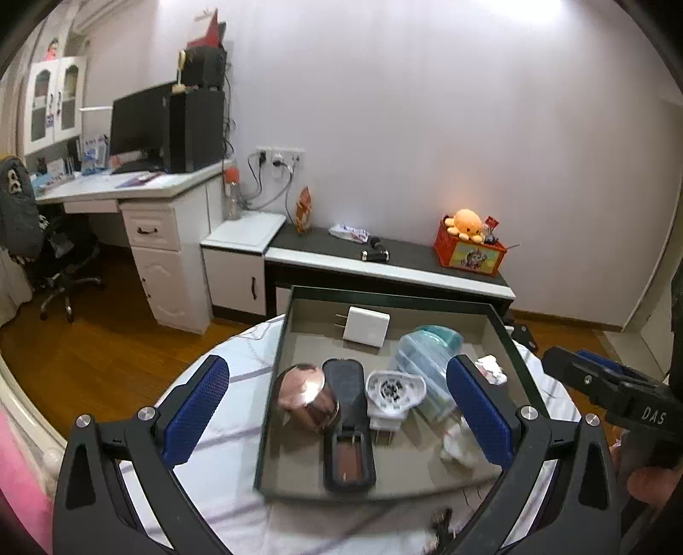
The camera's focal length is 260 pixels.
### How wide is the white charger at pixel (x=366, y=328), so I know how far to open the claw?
Roughly 51 millimetres

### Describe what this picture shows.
A gripper with blue pads reaches toward an open tray of small items on a cloth-covered table, with a white desk, a computer monitor and a low cabinet against the wall behind it.

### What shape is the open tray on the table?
Rectangular

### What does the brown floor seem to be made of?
Wood or wood-look boards

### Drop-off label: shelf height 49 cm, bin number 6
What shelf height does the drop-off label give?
The label gives a shelf height of 49 cm.

